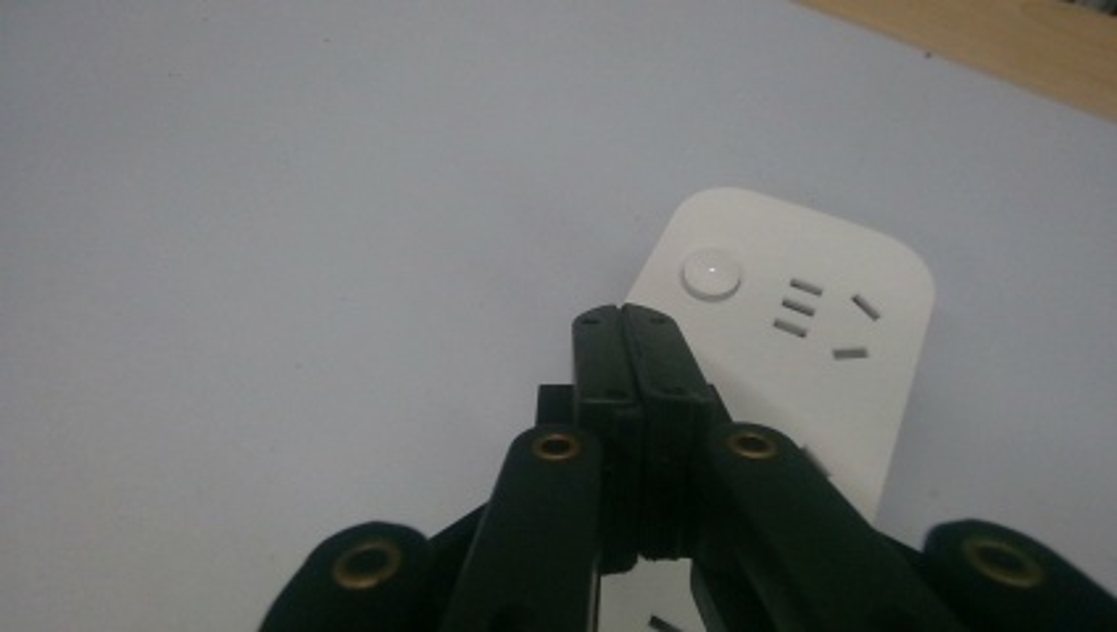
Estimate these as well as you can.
- camera-to-round button @ (712,269) distance: 15 centimetres.
